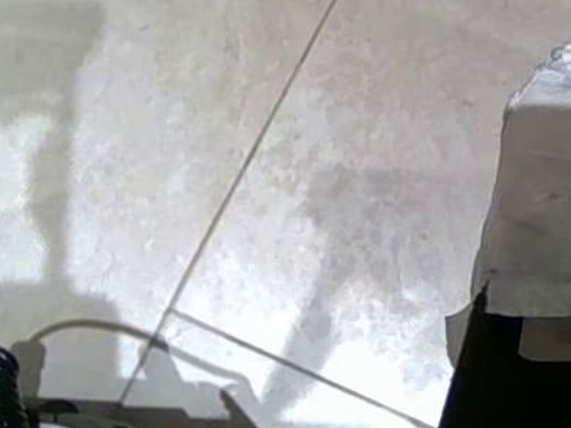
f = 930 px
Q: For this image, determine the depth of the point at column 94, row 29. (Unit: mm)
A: The camera is 855 millimetres from the point at column 94, row 29.
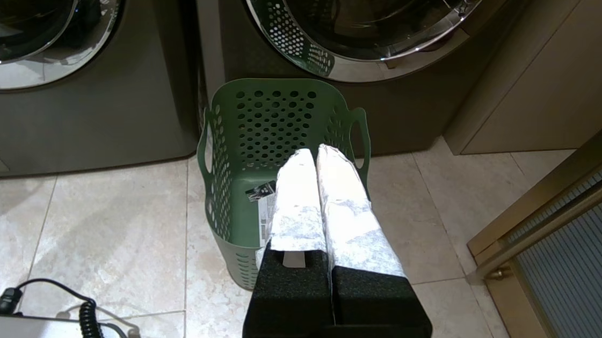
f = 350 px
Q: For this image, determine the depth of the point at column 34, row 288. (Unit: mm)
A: The camera is 723 millimetres from the point at column 34, row 288.
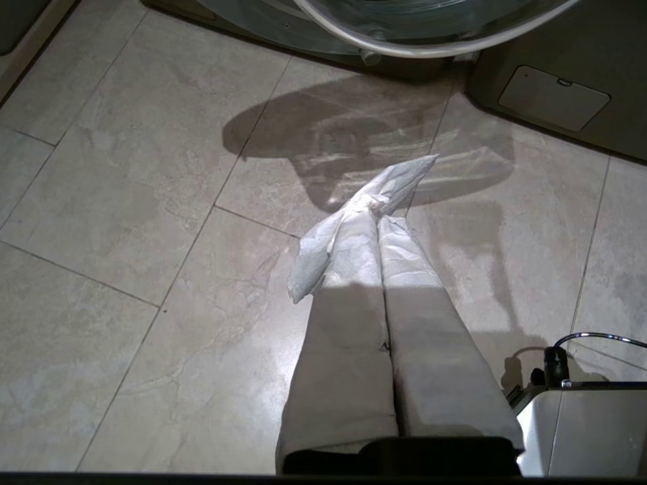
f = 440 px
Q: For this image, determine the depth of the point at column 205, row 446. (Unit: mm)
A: The camera is 737 millimetres from the point at column 205, row 446.
